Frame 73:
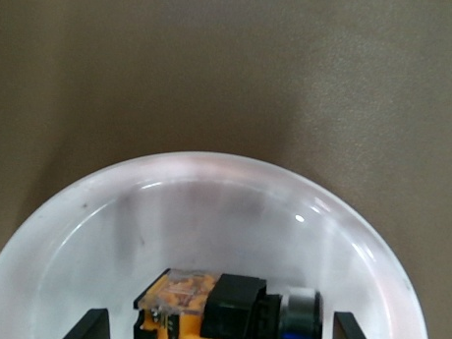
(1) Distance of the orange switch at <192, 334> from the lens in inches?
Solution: roughly 5.1 inches
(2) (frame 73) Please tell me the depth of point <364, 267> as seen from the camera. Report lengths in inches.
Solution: roughly 5.9 inches
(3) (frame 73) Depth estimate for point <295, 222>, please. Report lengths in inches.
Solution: roughly 6.0 inches
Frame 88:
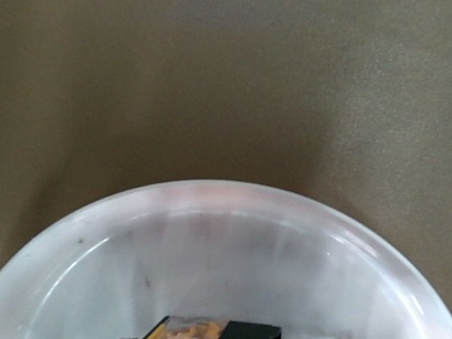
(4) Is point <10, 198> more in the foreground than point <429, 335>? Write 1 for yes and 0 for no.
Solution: 0
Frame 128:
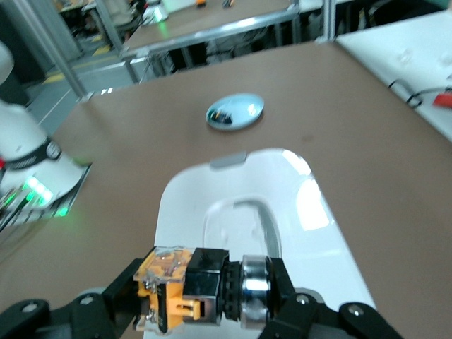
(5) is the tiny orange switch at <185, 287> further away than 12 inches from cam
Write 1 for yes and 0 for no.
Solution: 0
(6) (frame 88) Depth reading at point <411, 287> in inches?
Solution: roughly 5.5 inches
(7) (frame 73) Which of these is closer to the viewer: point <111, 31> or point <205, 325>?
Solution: point <205, 325>
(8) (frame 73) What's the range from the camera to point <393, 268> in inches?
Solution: roughly 5.6 inches
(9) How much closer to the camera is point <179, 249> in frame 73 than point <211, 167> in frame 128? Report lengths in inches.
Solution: 12.5 inches
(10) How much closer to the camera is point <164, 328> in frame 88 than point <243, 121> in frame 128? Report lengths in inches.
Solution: 26.5 inches
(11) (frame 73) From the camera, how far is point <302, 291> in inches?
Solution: roughly 5.5 inches
